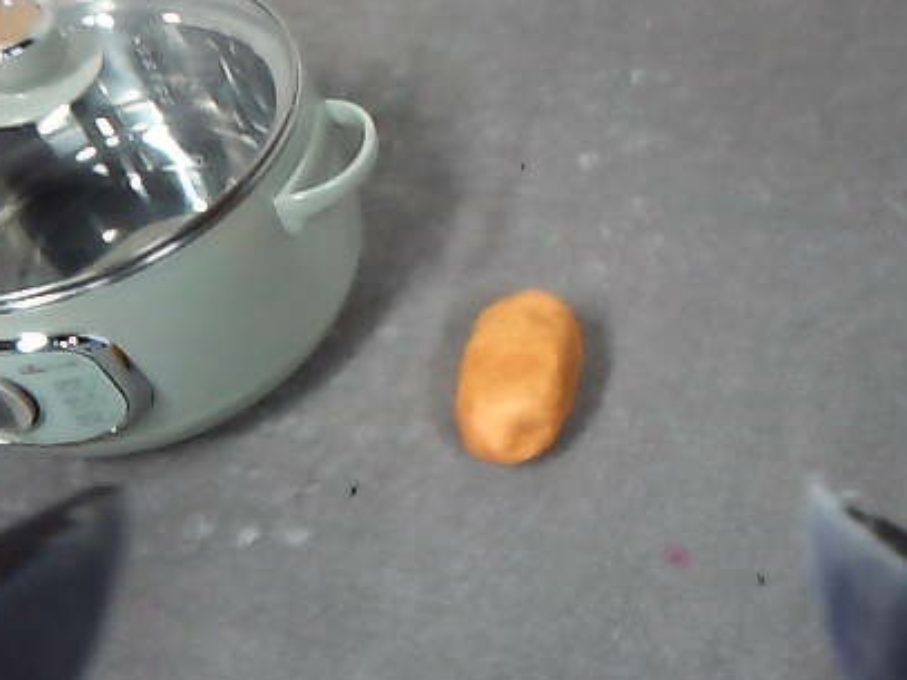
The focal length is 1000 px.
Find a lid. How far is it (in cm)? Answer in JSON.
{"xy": [70, 134], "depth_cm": 55.6}
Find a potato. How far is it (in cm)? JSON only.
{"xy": [520, 368], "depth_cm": 45.8}
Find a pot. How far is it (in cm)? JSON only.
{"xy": [83, 212], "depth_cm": 58.3}
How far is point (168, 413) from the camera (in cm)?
47.9
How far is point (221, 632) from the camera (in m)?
0.46
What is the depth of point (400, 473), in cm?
49.6
